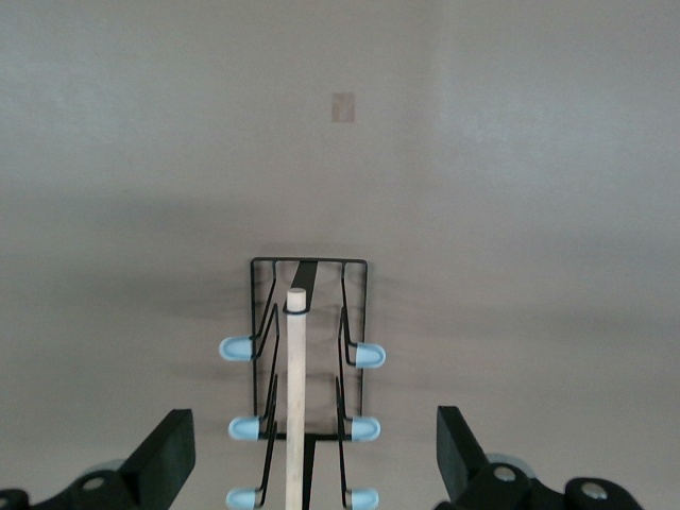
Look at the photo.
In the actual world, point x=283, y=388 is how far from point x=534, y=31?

roughly 48.1cm

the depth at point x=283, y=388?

roughly 50.4cm

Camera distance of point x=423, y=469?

roughly 53.1cm

